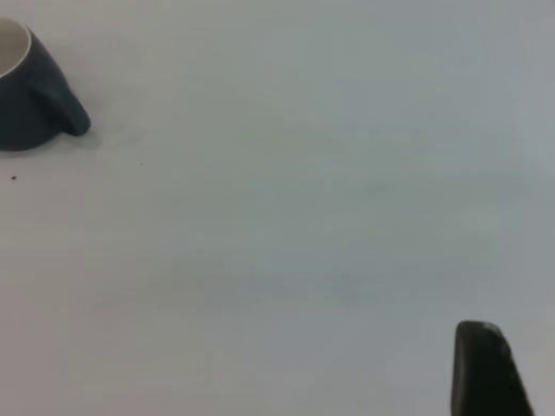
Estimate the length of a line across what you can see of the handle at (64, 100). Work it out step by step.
True span ≈ 2.3 cm
Edge pixels: (51, 111), (73, 95)
Apparent span = √((73 − 51)² + (111 − 95)²) = 27 px
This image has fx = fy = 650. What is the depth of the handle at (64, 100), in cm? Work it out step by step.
Depth = focal length × true span ÷ apparent span = 650 × 2.3 ÷ 27 = 55.4 cm
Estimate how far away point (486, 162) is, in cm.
57.4
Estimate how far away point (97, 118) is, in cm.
60.7
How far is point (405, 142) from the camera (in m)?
0.588
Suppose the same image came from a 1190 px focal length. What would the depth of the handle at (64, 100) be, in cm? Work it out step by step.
Depth = focal length × true span ÷ apparent span = 1190 × 2.3 ÷ 27 = 101.4 cm
